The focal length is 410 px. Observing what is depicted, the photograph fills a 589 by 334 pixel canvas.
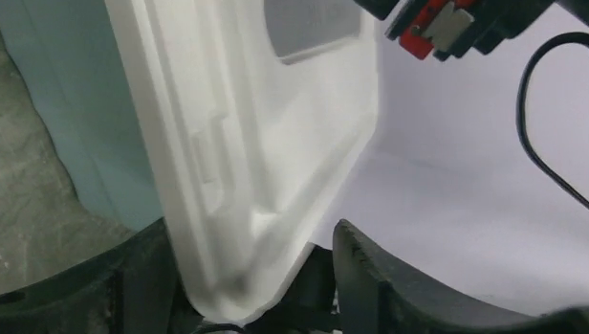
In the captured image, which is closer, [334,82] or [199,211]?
[199,211]

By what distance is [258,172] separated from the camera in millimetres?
155

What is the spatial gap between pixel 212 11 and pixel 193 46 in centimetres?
1.4

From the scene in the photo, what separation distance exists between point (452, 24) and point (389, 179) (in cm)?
54.2

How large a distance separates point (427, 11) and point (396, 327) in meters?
0.07

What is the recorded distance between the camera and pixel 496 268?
628 millimetres

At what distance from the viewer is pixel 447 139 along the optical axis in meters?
0.57

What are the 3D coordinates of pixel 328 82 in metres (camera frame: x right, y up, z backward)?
(0.019, 0.048, -0.238)

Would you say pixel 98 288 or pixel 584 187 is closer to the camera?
pixel 98 288

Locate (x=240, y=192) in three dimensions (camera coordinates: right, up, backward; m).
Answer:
(-0.018, -0.009, -0.139)

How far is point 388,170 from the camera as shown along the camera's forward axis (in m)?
0.61

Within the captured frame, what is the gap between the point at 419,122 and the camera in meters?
0.57

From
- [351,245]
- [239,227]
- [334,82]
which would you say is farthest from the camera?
[334,82]

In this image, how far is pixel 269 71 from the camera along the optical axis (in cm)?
16.6

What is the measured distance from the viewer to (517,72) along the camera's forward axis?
502mm

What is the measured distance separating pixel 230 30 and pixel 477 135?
1.607ft

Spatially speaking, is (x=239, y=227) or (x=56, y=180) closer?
(x=239, y=227)

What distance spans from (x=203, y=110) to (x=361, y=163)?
1.698 feet

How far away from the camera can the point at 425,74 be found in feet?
1.76

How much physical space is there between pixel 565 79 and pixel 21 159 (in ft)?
1.79

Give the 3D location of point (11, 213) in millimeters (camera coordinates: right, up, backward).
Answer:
(-163, -27, -227)

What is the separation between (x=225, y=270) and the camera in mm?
130

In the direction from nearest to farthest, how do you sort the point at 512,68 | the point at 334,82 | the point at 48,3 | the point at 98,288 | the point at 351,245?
1. the point at 98,288
2. the point at 351,245
3. the point at 48,3
4. the point at 334,82
5. the point at 512,68
